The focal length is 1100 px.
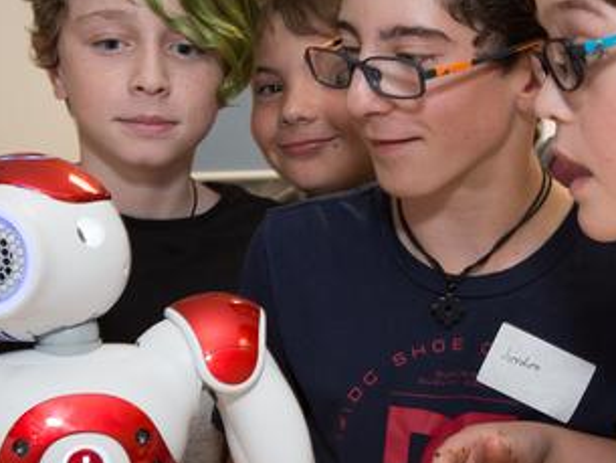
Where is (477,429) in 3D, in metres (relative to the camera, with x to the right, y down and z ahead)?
(0.15, 0.17, 0.95)

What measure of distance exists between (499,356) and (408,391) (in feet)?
0.30

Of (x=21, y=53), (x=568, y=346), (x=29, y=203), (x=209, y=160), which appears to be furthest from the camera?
(x=209, y=160)

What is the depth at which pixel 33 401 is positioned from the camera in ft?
2.67

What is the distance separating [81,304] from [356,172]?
0.72m

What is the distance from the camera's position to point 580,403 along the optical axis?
3.51 ft

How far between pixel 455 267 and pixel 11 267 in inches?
18.6

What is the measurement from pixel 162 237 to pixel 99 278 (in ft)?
1.38

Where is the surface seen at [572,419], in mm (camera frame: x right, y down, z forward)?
(261, 185, 1073)

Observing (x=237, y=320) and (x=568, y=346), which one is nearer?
(x=237, y=320)

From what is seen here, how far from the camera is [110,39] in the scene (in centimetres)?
121

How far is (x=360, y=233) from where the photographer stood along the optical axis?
114cm

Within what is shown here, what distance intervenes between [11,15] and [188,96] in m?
2.13

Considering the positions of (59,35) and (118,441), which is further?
(59,35)

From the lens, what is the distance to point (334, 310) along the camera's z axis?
1.10m

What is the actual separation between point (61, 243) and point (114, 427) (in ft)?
0.46

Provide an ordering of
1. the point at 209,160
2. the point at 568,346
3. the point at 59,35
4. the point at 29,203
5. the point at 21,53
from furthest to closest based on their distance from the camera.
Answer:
the point at 209,160, the point at 21,53, the point at 59,35, the point at 568,346, the point at 29,203

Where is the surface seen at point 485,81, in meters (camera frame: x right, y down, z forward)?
(0.17, -0.14, 1.07)

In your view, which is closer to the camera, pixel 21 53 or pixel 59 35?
pixel 59 35

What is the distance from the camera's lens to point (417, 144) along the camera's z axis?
41.7 inches

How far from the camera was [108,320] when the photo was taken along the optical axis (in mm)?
1205

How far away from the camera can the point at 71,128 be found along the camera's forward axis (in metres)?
3.28

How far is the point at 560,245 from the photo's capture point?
3.54 feet
